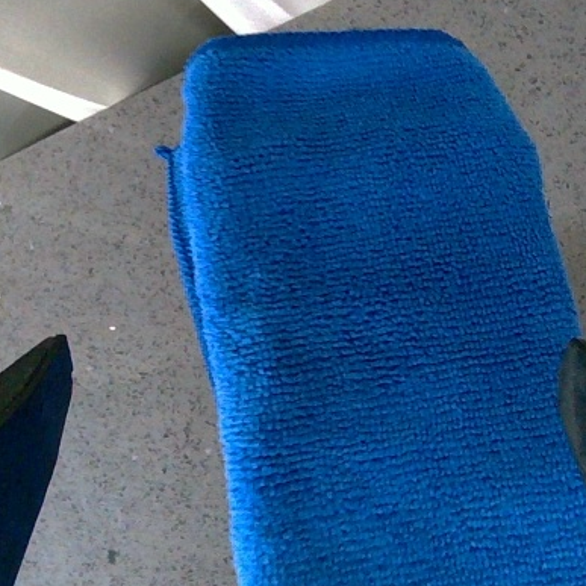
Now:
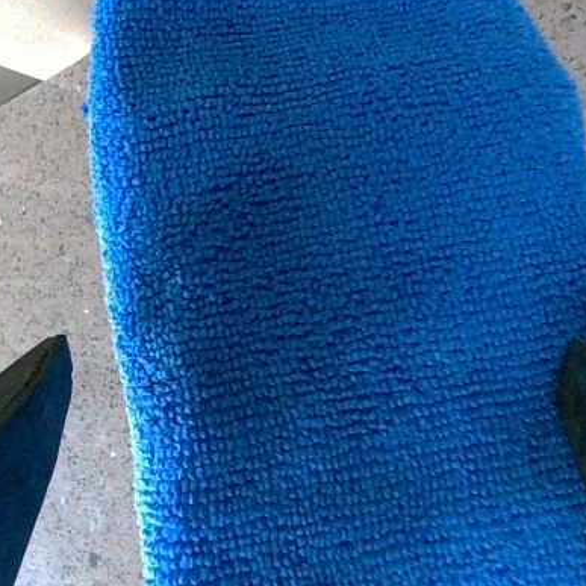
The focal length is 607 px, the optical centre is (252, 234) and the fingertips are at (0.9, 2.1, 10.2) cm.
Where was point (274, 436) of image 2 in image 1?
[327, 385]
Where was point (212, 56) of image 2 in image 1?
[277, 117]
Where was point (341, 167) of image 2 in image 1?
[371, 199]
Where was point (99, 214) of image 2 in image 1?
[192, 228]
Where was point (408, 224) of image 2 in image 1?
[418, 240]
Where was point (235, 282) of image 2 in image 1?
[298, 277]
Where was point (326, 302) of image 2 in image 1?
[362, 292]
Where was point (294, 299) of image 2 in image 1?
[340, 289]
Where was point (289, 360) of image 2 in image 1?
[337, 332]
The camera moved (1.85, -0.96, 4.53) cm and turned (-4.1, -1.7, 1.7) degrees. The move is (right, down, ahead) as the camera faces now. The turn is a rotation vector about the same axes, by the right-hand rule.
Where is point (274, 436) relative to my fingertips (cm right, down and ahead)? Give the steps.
Same point in image 1: (327, 385)
Lens distortion: small
Without the rotation = (327, 385) rotated by (4.1, 1.7, -1.7) degrees = (348, 338)
Parallax in y = 338 - 436 = -98 px
Pixels from centre = 338 - 234 = 104 px
Depth = (focal length · move down - pixels from centre · move ahead) / parallax = (607 · (-0.96) - 104 · 4.53) / (-98) = (-582.72 - 471.12) / (-98) = -1053.84 / (-98) = 10.8 cm
Right of the camera = (x - centre x) · depth / focal length = (274 - 252) · 10.8 / 607 = 0.4 cm
Down from the camera = (y - centre y) · depth / focal length = (436 - 234) · 10.8 / 607 = 3.6 cm
Offset = (right, down, depth) - fingertips = (0.4, 3.6, 10.8) - (0.9, 2.1, 10.2) = (-0.5, 1.5, 0.6) cm
Between the fingers? maybe
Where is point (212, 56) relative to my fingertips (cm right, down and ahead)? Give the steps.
Same point in image 1: (277, 117)
Lens distortion: small
Without the rotation = (277, 117) rotated by (4.1, 1.7, -1.7) degrees = (291, 70)
Parallax in x = 291 - 212 = 79 px
Pixels from centre = 291 - 252 = 39 px
Depth = (focal length · move right - pixels from centre · move ahead) / parallax = (607 · 1.85 - 39 · 4.53) / 79 = (1122.95 - 176.67) / 79 = 946.28 / 79 = 12.0 cm
Right of the camera = (x - centre x) · depth / focal length = (212 - 252) · 12.0 / 607 = -0.8 cm
Down from the camera = (y - centre y) · depth / focal length = (56 - 234) · 12.0 / 607 = -3.5 cm
Offset = (right, down, depth) - fingertips = (-0.8, -3.5, 12.0) - (0.9, 2.1, 10.2) = (-1.7, -5.6, 1.8) cm
Between the fingers? no
